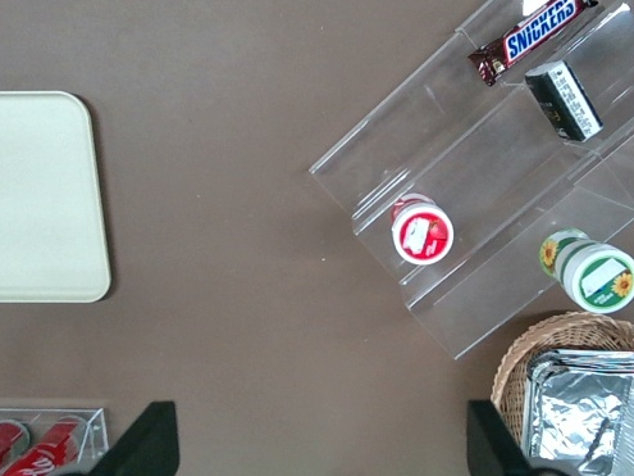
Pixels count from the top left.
[request] Depth to the surface at (606, 136), please. Answer in a sentence.
[reply] The scene depth at the surface at (606, 136) is 508mm.
[request] Estimate the distance between the camera and the surface at (464, 232). Answer in a sentence.
[reply] The surface at (464, 232) sits 586mm from the camera.
[request] i need the depth for the surface at (232, 273)
Answer in a sentence.
[reply] The distance between the lens and the surface at (232, 273) is 635mm.
